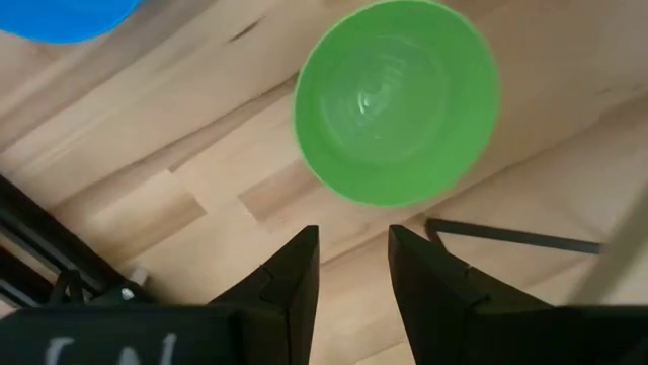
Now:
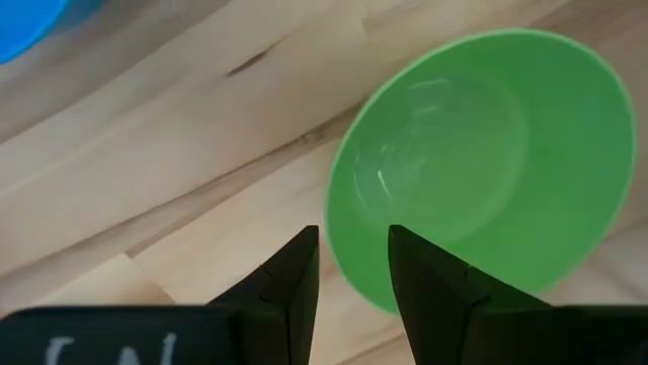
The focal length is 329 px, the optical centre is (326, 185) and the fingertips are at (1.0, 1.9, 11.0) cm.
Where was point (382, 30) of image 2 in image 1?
[335, 5]
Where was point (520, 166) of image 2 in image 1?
[443, 104]
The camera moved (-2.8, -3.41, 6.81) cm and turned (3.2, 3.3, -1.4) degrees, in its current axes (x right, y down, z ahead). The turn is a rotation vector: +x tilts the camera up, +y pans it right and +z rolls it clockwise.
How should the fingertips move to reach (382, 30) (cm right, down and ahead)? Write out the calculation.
Match in image 1: (335, 5)
Lens distortion: small
Without the rotation = (335, 5) rotated by (-3.2, -3.3, 1.4) degrees = (320, 28)
Shift in x = 320 - 382 = -62 px
Pixels from centre = 320 - 326 = -6 px
Depth = (focal length · move right - pixels from centre · move ahead) / shift = (329 · (-2.8) - (-6) · 6.81) / (-62) = (-921.2 - (-40.86)) / (-62) = -880.34 / (-62) = 14.2 cm
Right of the camera = (x - centre x) · depth / focal length = (382 - 326) · 14.2 / 329 = 2.4 cm
Down from the camera = (y - centre y) · depth / focal length = (30 - 185) · 14.2 / 329 = -6.7 cm
Offset = (right, down, depth) - fingertips = (2.4, -6.7, 14.2) - (1.0, 1.9, 11.0) = (1.4, -8.6, 3.2) cm
Is that point where the fingertips would close? no
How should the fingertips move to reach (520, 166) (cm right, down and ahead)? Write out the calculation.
Match in image 1: (443, 104)
Lens distortion: small
Without the rotation = (443, 104) rotated by (-3.2, -3.3, 1.4) degrees = (422, 127)
Shift in x = 422 - 520 = -98 px
Pixels from centre = 422 - 326 = 96 px
Depth = (focal length · move right - pixels from centre · move ahead) / shift = (329 · (-2.8) - 96 · 6.81) / (-98) = (-921.2 - 653.76) / (-98) = -1574.96 / (-98) = 16.1 cm
Right of the camera = (x - centre x) · depth / focal length = (520 - 326) · 16.1 / 329 = 9.5 cm
Down from the camera = (y - centre y) · depth / focal length = (166 - 185) · 16.1 / 329 = -0.9 cm
Offset = (right, down, depth) - fingertips = (9.5, -0.9, 16.1) - (1.0, 1.9, 11.0) = (8.5, -2.8, 5.1) cm
Is that point where the fingertips would close? no
